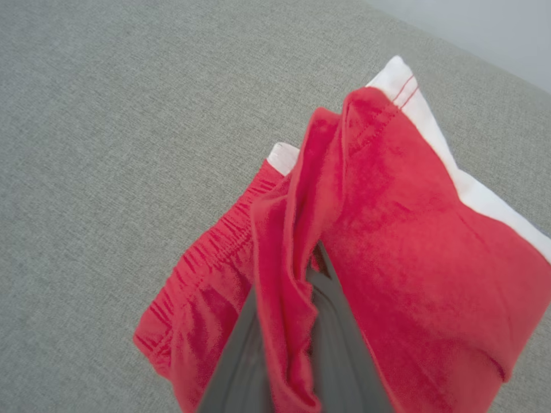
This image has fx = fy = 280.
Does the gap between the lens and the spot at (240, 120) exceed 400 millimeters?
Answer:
No.
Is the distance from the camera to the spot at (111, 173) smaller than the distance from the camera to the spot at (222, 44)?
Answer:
Yes.
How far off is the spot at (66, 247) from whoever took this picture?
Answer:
167 millimeters.
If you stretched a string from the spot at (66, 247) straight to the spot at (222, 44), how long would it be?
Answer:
172 millimeters.
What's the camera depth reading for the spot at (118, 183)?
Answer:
177 millimeters.
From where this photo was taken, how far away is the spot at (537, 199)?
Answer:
165 millimeters.
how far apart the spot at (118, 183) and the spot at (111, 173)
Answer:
9 millimeters.
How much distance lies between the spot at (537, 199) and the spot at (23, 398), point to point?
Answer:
328 millimeters.
